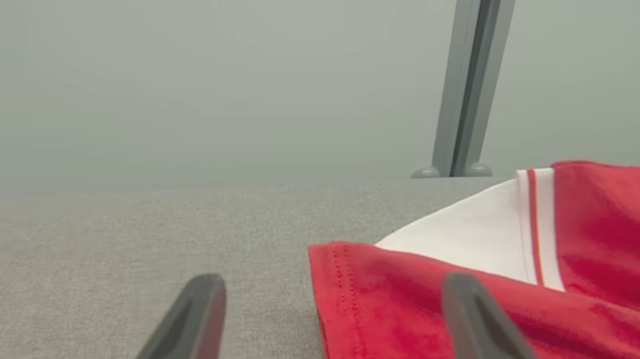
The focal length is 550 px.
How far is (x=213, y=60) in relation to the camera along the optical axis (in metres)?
0.646

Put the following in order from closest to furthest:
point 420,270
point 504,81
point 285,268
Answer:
point 420,270 → point 285,268 → point 504,81

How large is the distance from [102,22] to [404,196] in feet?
1.340

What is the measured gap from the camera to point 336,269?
0.754ft

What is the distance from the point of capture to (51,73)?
2.070 ft

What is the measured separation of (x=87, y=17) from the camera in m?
0.611

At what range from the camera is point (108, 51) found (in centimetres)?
62.8

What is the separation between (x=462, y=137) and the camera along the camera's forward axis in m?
0.737

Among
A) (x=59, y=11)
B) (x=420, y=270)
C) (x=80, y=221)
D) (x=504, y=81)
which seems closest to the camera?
(x=420, y=270)

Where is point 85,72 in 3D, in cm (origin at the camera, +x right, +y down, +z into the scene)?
(-26.0, -11.7, 63.4)

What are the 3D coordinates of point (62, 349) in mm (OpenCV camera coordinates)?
(-117, 78, 244)

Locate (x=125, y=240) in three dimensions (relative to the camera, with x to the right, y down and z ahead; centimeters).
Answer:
(-11.7, 3.8, 33.1)

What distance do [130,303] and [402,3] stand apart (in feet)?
1.612

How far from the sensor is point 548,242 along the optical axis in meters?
0.277

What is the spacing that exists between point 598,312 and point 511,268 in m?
0.074

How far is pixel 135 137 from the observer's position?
0.672 meters

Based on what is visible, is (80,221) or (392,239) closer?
(392,239)

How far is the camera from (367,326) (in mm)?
219

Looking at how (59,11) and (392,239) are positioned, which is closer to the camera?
(392,239)

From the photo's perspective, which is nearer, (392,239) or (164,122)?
(392,239)

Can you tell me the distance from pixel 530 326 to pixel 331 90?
0.509 meters

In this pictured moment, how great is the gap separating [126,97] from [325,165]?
25.1cm

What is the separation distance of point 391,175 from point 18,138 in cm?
45.6
